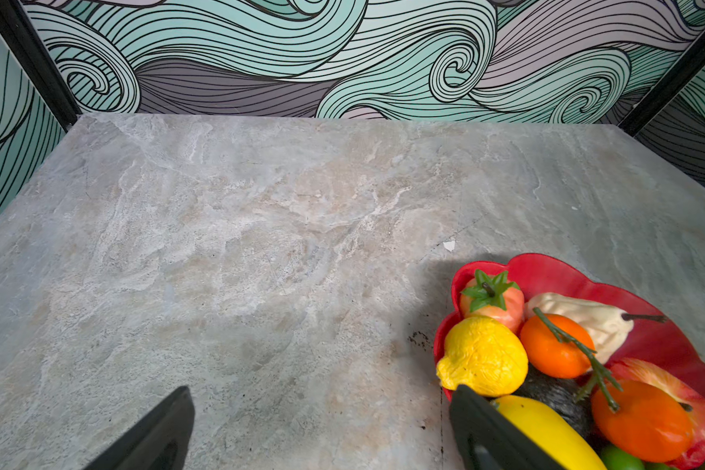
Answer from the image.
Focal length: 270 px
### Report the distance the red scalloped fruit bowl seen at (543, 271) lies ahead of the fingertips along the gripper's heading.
18.2 cm

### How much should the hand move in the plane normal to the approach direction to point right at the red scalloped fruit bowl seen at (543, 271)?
Right by 24.0 cm and down by 7.1 cm

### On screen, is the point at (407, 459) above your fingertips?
No

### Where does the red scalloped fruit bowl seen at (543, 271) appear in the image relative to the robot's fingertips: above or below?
Above

